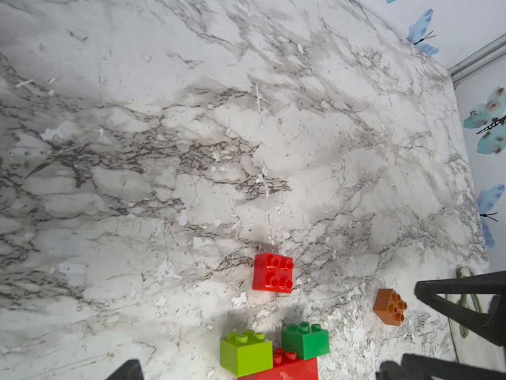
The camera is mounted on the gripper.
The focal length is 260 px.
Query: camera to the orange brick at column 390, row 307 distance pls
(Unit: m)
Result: Approximately 0.309m
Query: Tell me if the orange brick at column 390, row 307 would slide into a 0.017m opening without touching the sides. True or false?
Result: False
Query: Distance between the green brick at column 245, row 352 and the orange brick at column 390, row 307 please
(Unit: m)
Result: Approximately 0.206m
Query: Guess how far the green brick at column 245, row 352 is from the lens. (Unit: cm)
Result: Approximately 19.1cm
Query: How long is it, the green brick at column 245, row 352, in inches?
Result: Approximately 1.6in
